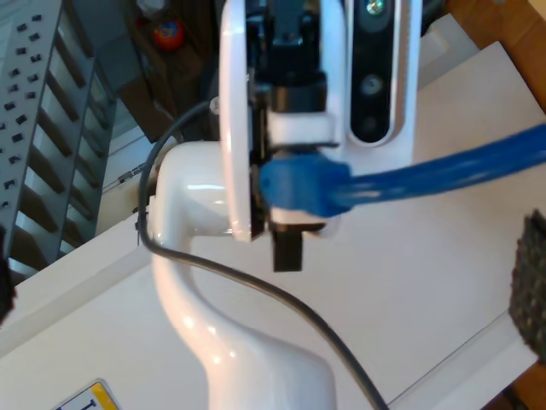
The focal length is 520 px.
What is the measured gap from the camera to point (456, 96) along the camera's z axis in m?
1.776

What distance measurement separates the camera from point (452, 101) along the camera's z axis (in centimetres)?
177.0

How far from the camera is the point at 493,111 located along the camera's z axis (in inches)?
69.58

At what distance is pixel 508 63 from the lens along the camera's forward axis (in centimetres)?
181.8

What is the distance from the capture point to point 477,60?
71.53 inches

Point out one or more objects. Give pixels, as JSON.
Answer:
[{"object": "thin black cord", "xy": [256, 287]}, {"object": "cable", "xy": [443, 172]}]

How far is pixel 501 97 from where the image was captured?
1781 mm
